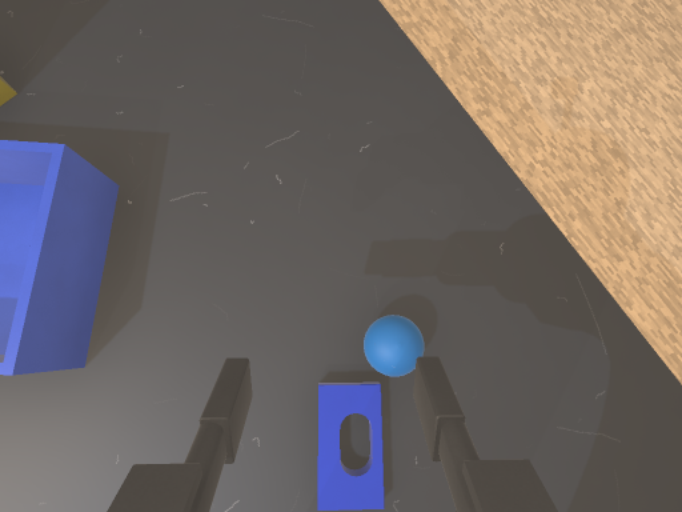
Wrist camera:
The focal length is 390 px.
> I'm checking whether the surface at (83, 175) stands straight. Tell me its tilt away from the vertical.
0°
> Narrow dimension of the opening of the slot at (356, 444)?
0.021 m
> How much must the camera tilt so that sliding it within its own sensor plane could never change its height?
13°
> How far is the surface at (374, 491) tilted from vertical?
90°
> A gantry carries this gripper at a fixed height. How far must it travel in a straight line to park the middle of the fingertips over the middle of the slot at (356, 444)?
0.053 m
